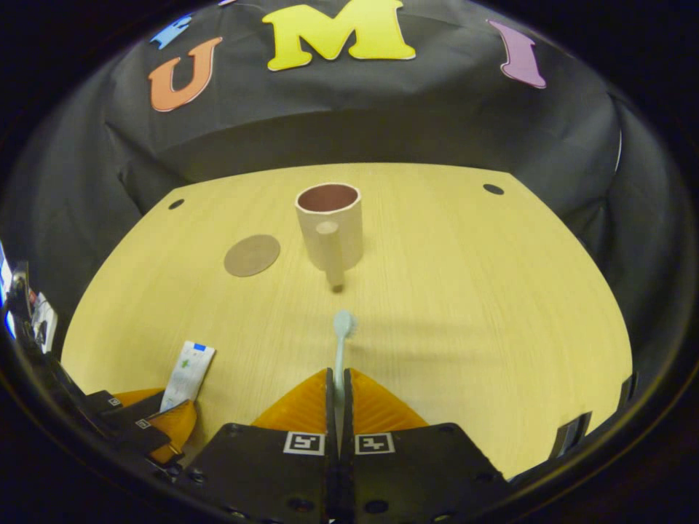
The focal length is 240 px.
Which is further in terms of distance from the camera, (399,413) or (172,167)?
(172,167)

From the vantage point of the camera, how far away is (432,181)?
0.485 m

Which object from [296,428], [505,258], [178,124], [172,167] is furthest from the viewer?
[172,167]

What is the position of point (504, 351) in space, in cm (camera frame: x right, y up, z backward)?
(17.0, -11.0, -19.7)

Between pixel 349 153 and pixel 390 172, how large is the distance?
12.9 centimetres

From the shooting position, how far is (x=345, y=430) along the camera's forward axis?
0.071 meters

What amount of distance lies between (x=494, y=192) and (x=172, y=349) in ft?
2.260

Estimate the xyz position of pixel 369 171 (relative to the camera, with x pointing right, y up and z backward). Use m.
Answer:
(0.050, 0.253, -0.536)

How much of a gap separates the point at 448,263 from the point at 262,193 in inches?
16.53

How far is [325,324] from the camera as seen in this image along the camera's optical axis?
240 mm

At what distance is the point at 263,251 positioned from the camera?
335 mm

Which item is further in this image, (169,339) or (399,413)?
(169,339)

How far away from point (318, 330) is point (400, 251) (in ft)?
0.544

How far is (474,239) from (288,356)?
1.055 feet

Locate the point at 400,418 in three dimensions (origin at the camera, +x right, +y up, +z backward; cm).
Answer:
(2.3, -7.8, -8.0)

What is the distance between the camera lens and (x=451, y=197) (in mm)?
431

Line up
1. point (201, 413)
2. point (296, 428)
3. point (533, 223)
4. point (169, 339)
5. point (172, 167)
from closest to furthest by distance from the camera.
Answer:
point (296, 428) → point (201, 413) → point (169, 339) → point (533, 223) → point (172, 167)

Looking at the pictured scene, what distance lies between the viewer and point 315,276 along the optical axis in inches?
11.53

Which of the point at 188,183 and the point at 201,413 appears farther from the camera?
the point at 188,183

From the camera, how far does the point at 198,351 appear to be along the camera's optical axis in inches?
7.93

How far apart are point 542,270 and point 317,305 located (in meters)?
0.348

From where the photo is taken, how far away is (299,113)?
1.507 ft

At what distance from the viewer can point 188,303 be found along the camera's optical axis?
0.263m
